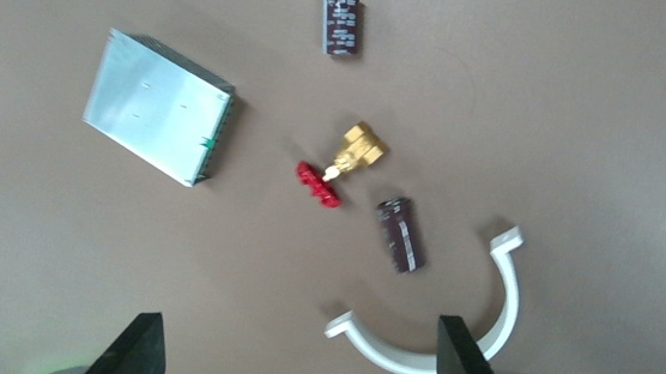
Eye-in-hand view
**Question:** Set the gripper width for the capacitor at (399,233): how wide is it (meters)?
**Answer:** Roughly 0.028 meters.

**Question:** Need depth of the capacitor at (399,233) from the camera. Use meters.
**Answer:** Roughly 0.404 meters.

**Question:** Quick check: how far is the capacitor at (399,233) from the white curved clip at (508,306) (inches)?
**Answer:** Roughly 4.3 inches.

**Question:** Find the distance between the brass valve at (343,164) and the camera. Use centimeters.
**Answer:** Roughly 40.2 centimeters.

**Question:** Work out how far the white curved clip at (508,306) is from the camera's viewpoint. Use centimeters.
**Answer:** Roughly 38.9 centimeters.

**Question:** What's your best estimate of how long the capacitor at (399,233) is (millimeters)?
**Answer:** Roughly 64 millimeters.

